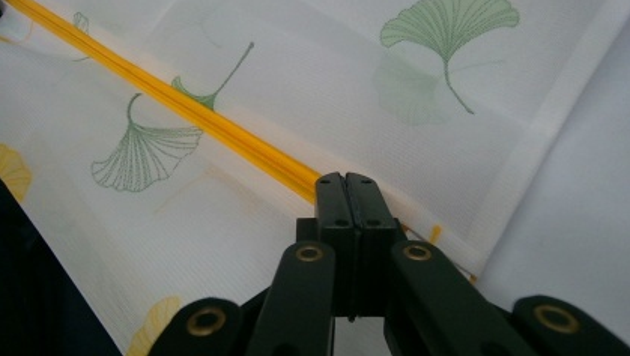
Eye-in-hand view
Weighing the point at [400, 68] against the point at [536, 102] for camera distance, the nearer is the point at [536, 102].
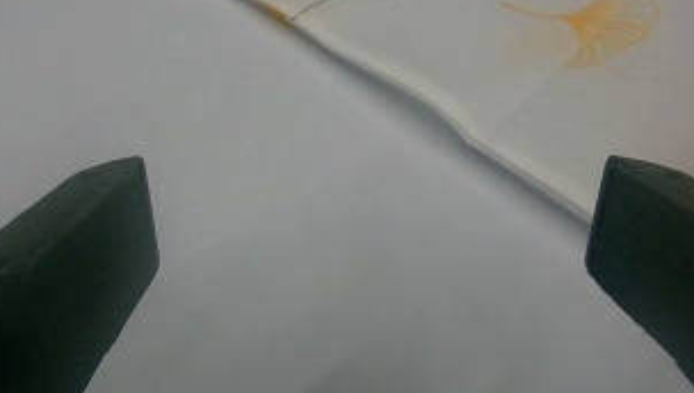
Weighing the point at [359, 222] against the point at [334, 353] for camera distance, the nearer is the point at [334, 353].
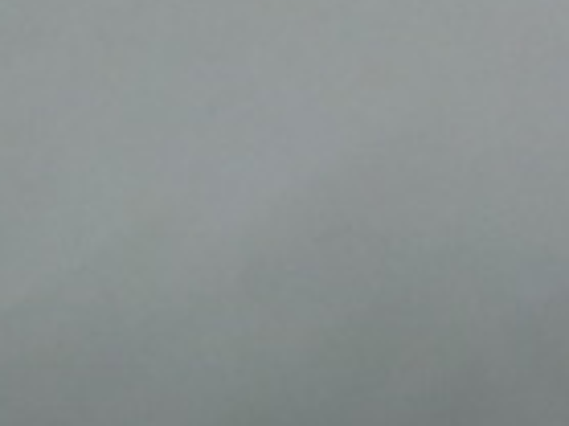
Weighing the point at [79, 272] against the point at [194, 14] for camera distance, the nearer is the point at [79, 272].
